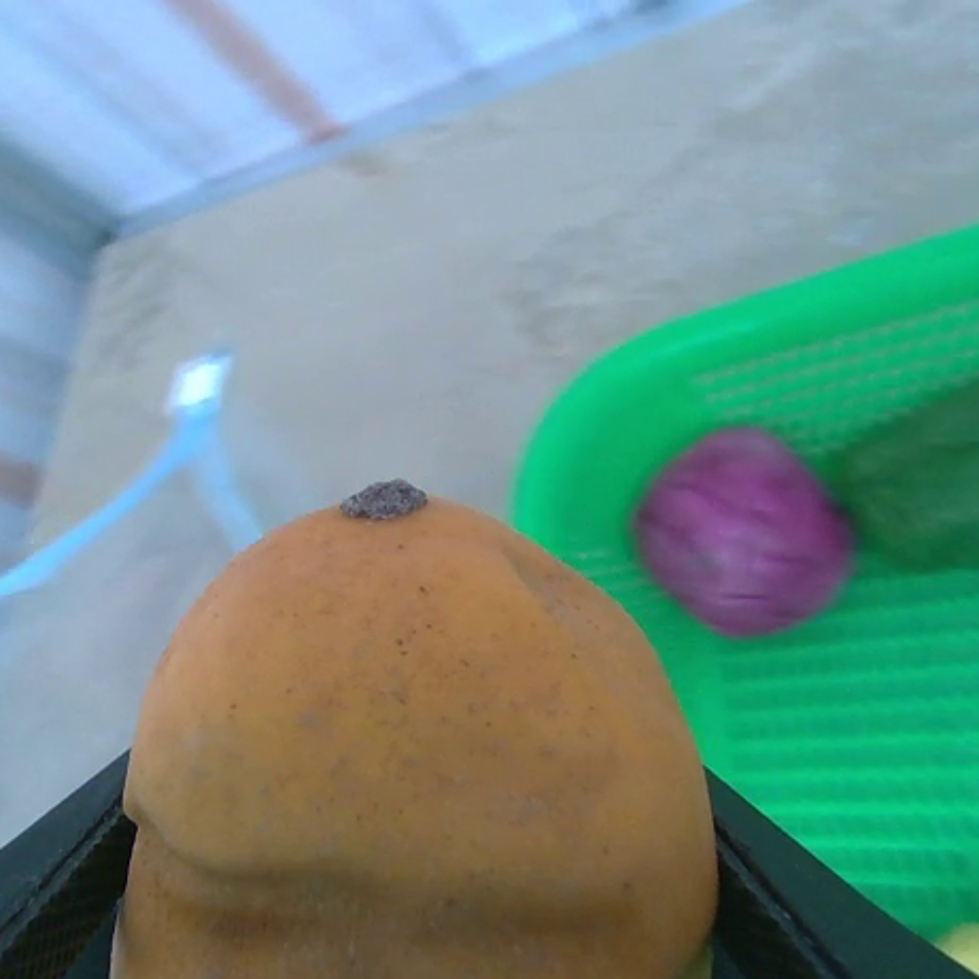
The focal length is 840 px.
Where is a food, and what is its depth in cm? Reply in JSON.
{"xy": [419, 797], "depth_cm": 6.8}
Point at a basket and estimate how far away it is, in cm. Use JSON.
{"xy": [905, 731], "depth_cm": 30.2}
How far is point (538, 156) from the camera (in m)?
0.497
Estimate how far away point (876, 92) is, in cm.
38.5
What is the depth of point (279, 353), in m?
0.584
